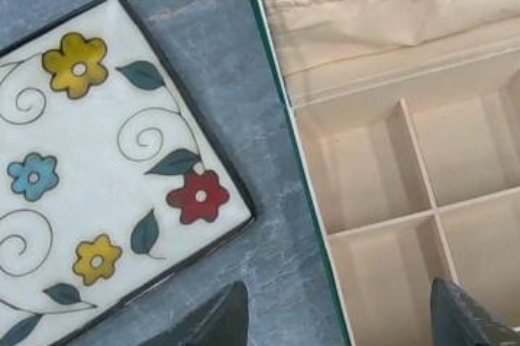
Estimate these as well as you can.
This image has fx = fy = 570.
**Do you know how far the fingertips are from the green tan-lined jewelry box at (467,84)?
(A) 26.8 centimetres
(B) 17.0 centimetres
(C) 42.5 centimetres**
(A) 26.8 centimetres

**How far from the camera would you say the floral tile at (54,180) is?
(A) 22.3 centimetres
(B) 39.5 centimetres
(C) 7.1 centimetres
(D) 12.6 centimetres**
(B) 39.5 centimetres

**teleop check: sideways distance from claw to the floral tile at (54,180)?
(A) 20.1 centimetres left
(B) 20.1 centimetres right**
(A) 20.1 centimetres left

